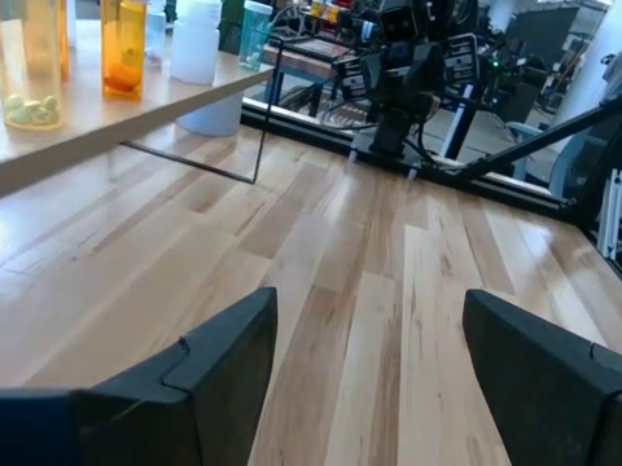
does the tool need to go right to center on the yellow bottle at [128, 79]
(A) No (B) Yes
A
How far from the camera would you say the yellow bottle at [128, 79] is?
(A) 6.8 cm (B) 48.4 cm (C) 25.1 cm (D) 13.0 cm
C
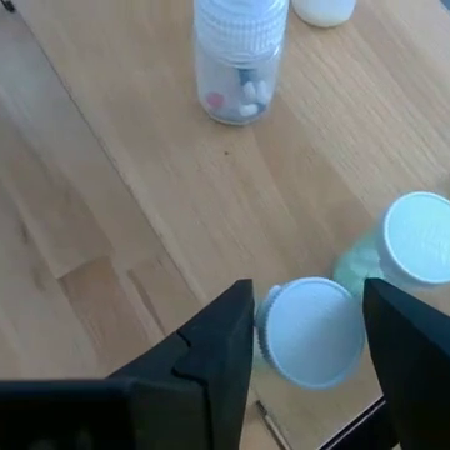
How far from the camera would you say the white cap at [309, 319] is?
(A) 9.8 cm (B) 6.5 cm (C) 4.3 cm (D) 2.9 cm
A
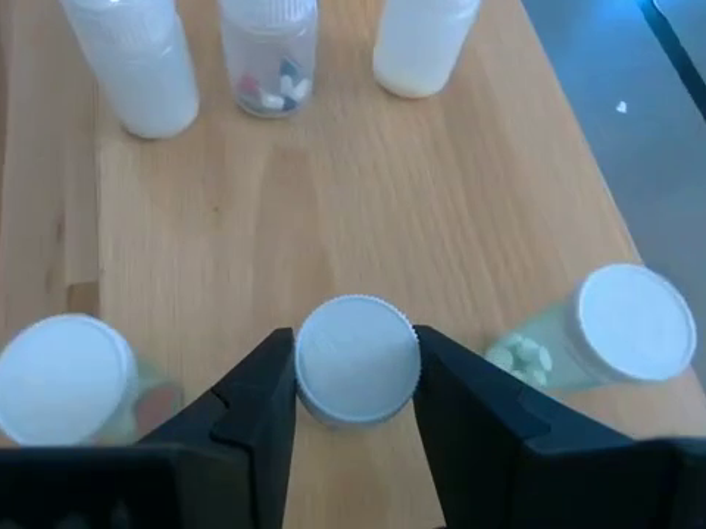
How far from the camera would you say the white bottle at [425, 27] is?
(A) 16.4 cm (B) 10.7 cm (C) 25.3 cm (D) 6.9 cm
A
